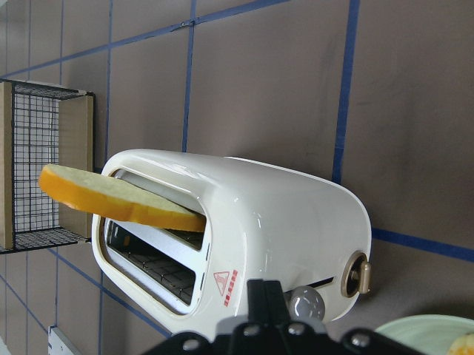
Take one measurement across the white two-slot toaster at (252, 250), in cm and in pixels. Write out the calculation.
Actual size ≈ 25.2 cm
Endpoints: (92, 234), (367, 263)
Size in pixels = √((367 - 92)² + (263 - 234)²) = 277 px
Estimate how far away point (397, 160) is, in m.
0.305
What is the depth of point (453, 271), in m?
0.277
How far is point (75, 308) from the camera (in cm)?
79.4
